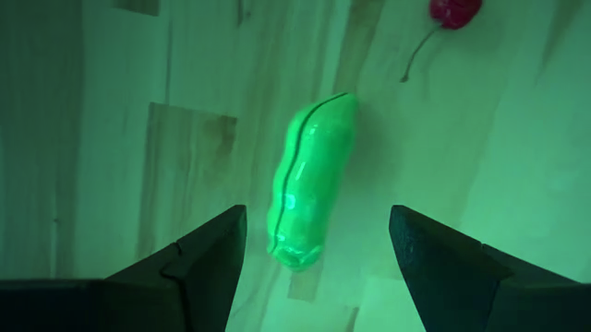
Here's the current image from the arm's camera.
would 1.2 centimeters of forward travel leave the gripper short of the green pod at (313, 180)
yep
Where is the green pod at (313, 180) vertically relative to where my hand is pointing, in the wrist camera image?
up 0.5 centimeters
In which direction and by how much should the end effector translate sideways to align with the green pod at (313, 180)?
left 0.3 centimeters
